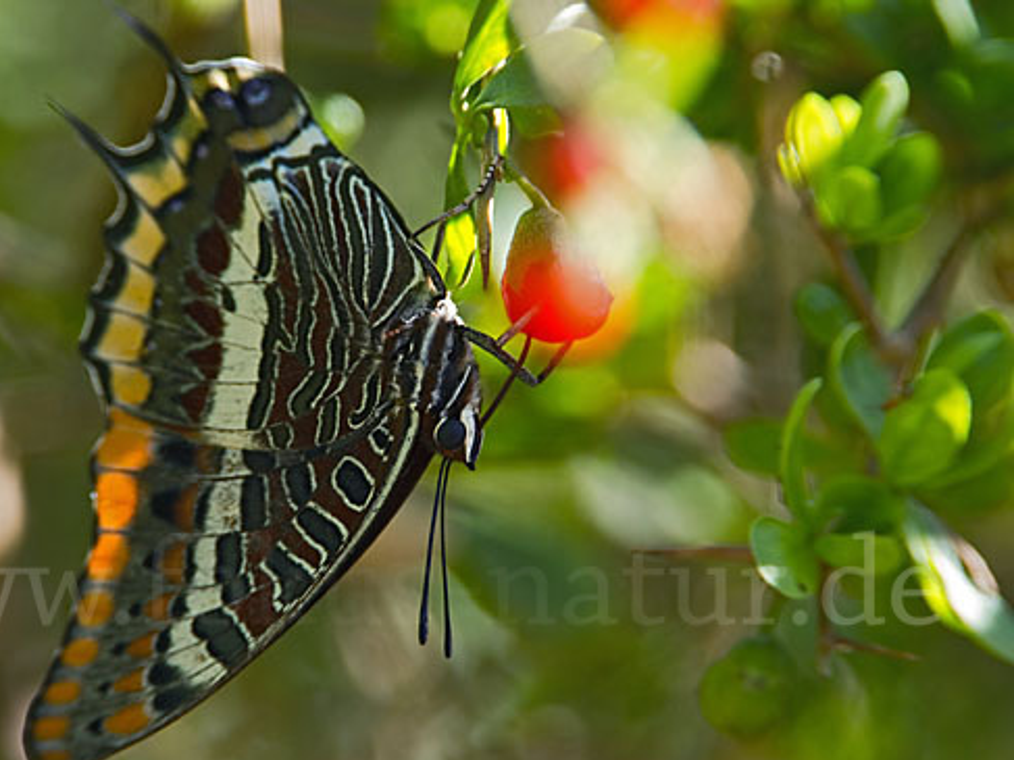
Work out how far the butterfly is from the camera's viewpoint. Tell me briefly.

17 cm.

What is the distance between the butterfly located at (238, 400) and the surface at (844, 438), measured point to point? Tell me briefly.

Just about 4 cm.

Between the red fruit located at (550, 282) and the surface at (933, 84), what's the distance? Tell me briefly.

Best guess: 4 cm.

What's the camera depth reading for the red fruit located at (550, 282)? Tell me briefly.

Approximately 15 cm.

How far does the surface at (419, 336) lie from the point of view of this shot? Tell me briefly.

16 cm.

